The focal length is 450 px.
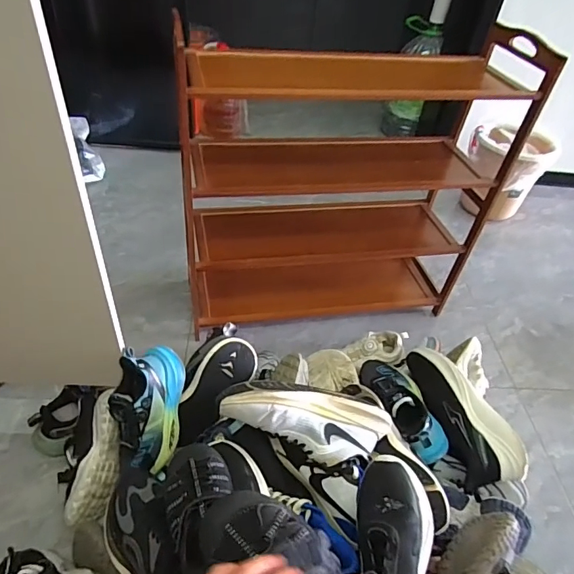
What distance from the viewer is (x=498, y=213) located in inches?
61.50

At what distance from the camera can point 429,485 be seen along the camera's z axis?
2.220 feet

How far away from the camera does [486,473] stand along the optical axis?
2.446ft

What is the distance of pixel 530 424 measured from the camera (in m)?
1.00

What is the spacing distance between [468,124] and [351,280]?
0.79 m

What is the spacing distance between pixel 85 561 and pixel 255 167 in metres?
0.82

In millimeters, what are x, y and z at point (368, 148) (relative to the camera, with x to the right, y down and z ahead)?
(182, -312, 1032)

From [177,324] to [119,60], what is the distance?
1.97 meters

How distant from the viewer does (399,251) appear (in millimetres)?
1198

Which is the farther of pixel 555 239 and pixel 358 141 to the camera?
pixel 555 239

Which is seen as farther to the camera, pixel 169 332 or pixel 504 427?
pixel 169 332

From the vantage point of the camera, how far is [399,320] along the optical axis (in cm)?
120.8

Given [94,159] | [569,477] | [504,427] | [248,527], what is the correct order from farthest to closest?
1. [94,159]
2. [569,477]
3. [504,427]
4. [248,527]

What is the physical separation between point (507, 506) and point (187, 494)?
0.55 metres

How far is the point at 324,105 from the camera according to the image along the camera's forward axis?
2044 millimetres

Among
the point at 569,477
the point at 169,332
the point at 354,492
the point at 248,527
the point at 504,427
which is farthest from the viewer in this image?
the point at 169,332

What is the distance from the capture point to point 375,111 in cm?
203.2

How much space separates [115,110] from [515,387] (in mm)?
1672

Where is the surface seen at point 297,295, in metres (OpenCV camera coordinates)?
(0.028, 0.024, 1.181)

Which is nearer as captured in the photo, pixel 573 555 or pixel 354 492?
pixel 354 492

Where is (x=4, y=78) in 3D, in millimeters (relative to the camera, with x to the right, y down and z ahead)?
(-465, -343, 736)

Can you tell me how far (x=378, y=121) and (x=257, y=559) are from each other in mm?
1989

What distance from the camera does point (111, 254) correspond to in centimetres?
124.8
